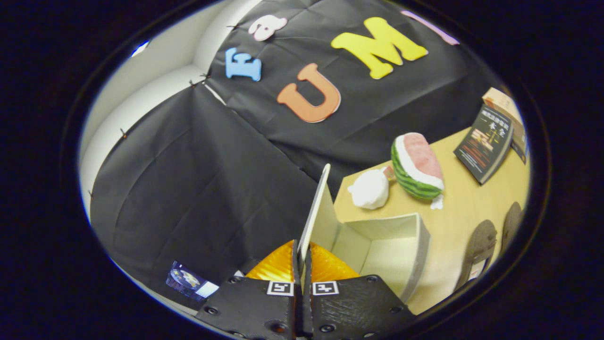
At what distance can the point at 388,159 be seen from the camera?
740 millimetres

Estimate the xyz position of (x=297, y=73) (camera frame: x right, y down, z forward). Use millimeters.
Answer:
(-46, -583, 623)

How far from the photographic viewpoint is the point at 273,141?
0.985 m

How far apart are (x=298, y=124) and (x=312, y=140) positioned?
13.5 cm

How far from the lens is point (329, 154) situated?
2.907 feet

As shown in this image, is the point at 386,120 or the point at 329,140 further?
the point at 329,140

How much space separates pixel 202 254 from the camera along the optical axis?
24.29 inches

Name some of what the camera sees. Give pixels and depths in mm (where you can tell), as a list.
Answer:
- storage box lid [315,212]
- watermelon slice toy [417,165]: 351 mm
- black cloth wall [188,179]: 687 mm
- dark-covered book [483,144]

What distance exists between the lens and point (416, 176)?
1.140 ft

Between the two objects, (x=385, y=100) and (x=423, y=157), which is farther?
(x=385, y=100)

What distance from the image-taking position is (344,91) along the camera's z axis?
603 mm

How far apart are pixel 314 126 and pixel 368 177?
18.32 inches

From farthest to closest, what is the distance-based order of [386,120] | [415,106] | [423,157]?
1. [386,120]
2. [415,106]
3. [423,157]

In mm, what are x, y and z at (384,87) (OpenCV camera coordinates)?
(342, -428, 499)

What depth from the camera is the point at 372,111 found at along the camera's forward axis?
614 mm

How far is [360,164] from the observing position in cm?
85.3

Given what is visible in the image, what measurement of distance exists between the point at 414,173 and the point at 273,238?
866mm

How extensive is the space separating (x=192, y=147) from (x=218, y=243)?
2.272 ft
